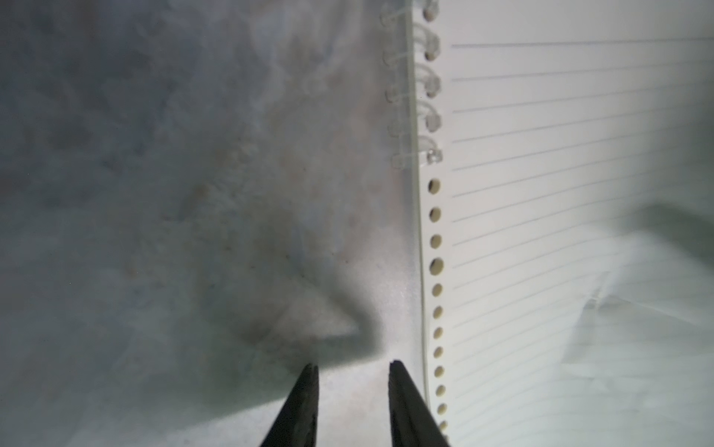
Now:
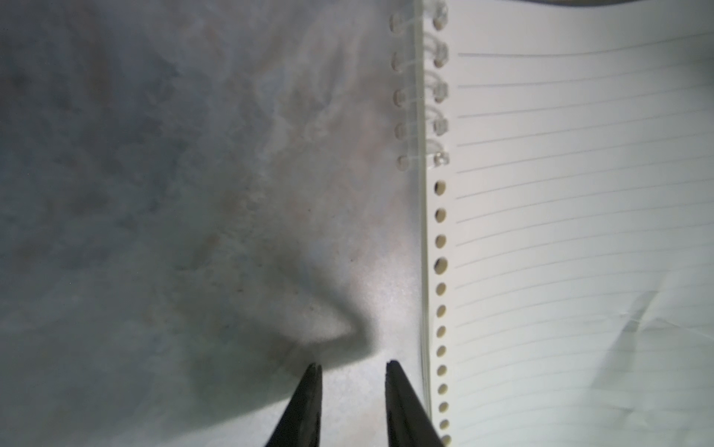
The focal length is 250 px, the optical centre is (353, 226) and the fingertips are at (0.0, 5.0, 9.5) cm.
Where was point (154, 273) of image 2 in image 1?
[137, 221]
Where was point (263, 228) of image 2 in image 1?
[255, 183]
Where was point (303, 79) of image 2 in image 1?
[303, 27]
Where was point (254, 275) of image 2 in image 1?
[243, 233]
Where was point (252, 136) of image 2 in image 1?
[247, 83]
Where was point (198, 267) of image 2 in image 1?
[184, 218]
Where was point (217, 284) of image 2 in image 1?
[204, 238]
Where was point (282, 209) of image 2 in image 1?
[275, 165]
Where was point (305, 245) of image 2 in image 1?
[299, 206]
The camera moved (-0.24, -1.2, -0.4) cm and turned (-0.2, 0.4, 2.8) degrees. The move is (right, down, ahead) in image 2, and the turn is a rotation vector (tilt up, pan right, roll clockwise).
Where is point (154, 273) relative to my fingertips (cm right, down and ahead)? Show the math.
Match in image 1: (137, 221)
Lens distortion: small
With the camera's turn undone = (137, 221) rotated by (0.2, -0.4, -2.8) degrees = (134, 231)
Parallax in y = 231 - 273 = -42 px
Pixels from centre = 231 - 226 = 5 px
Depth = (focal length * move down - pixels from centre * move ahead) / parallax = (250 * (-1.2) - 5 * (-0.4)) / (-42) = (-300 - (-2)) / (-42) = -298 / (-42) = 7.1 cm
Right of the camera = (x - centre x) * depth / focal length = (154 - 353) * 7.1 / 250 = -5.7 cm
Down from the camera = (y - centre y) * depth / focal length = (273 - 226) * 7.1 / 250 = 1.3 cm
From the fingertips = (right, down, depth) - fingertips = (-5.7, 1.3, 7.1) - (0.0, 5.0, 9.5) = (-5.7, -3.7, -2.4) cm
Between the fingers? no
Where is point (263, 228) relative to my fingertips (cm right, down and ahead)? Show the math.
Match in image 1: (255, 183)
Lens distortion: small
With the camera's turn undone = (255, 183) rotated by (0.2, -0.4, -2.8) degrees = (251, 187)
Parallax in y = 187 - 228 = -41 px
Pixels from centre = 187 - 226 = -39 px
Depth = (focal length * move down - pixels from centre * move ahead) / parallax = (250 * (-1.2) - (-39) * (-0.4)) / (-41) = (-300 - 15.6) / (-41) = -315.6 / (-41) = 7.7 cm
Right of the camera = (x - centre x) * depth / focal length = (263 - 353) * 7.7 / 250 = -2.8 cm
Down from the camera = (y - centre y) * depth / focal length = (228 - 226) * 7.7 / 250 = 0.1 cm
From the fingertips = (right, down, depth) - fingertips = (-2.8, 0.1, 7.7) - (0.0, 5.0, 9.5) = (-2.8, -4.9, -1.8) cm
Between the fingers? no
